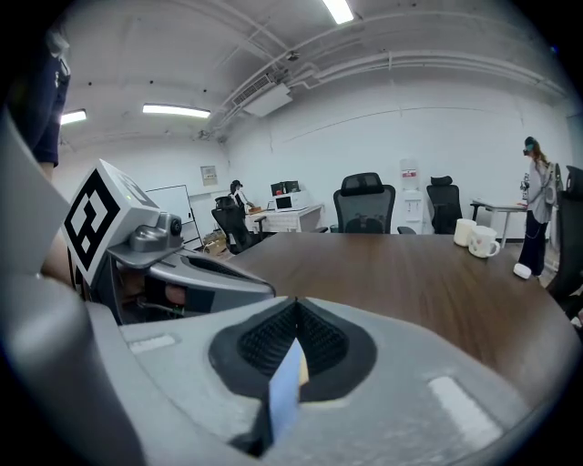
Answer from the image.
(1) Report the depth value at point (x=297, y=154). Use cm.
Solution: 291.1cm, roughly.
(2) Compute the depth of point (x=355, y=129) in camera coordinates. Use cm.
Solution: Looks like 217.0cm.
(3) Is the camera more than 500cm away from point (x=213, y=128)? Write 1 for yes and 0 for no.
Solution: 0
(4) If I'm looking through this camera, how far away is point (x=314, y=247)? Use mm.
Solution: The camera is 641mm from point (x=314, y=247).
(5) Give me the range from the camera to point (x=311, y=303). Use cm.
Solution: The camera is 9.6cm from point (x=311, y=303).
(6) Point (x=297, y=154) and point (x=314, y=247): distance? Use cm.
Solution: 289.0cm or so.
